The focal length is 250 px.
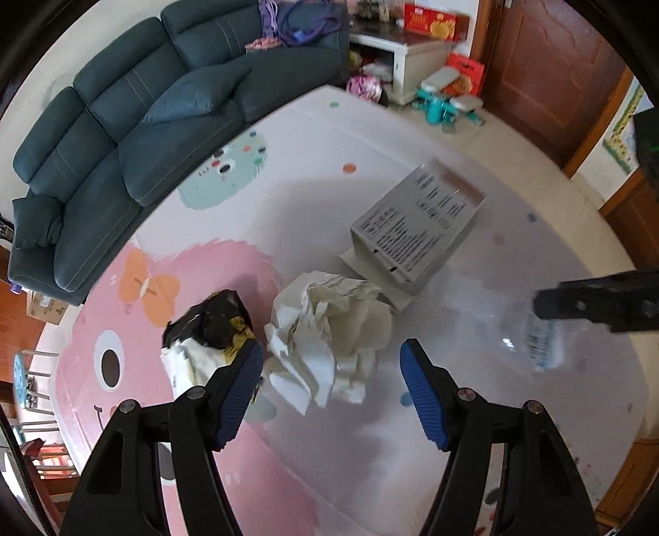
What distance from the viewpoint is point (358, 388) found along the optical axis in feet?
0.43

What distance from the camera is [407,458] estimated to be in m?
0.14

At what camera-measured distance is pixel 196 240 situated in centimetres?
21.3

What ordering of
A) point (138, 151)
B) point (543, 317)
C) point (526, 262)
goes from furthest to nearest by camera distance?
point (138, 151), point (526, 262), point (543, 317)

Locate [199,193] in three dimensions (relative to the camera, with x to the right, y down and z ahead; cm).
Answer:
(-13.7, -9.1, 23.3)

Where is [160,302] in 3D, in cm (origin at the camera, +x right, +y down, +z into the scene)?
(-15.6, 2.1, 19.7)

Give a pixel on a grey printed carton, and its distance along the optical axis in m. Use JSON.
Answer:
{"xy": [416, 222], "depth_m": 0.169}

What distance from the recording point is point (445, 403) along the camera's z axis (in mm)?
71

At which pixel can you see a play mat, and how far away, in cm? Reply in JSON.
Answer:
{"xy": [329, 198], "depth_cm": 21.0}

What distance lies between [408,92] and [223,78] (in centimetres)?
94.9

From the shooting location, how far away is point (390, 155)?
220mm

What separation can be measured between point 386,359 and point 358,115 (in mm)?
256

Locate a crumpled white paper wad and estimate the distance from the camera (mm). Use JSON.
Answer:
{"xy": [329, 330], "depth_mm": 117}

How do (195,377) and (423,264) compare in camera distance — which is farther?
(423,264)

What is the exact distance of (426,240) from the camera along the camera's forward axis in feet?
0.54

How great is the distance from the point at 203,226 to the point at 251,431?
18.3 cm

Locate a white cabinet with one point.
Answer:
(412,62)

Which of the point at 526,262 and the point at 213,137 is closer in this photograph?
the point at 526,262

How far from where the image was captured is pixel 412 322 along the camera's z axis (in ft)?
0.56

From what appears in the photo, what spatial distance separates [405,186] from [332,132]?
11.7 centimetres

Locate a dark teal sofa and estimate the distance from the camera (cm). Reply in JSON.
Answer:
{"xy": [136, 136], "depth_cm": 80.1}

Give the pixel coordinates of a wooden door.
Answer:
[547,70]

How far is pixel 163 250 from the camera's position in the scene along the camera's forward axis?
21.5cm
